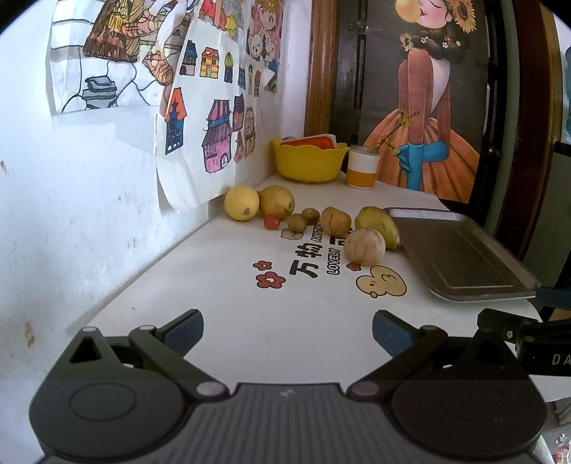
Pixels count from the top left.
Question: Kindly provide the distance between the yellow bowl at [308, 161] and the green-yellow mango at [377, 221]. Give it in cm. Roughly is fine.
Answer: approx. 32cm

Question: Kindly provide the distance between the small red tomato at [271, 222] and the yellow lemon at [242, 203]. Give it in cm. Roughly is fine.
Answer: approx. 5cm

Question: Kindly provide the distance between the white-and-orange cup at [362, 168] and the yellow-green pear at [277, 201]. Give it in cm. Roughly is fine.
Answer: approx. 34cm

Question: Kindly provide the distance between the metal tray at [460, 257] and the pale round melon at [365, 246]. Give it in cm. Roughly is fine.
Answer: approx. 18cm

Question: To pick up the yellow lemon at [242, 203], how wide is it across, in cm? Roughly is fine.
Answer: approx. 6cm

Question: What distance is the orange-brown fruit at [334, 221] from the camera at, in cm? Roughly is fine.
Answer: approx. 37cm

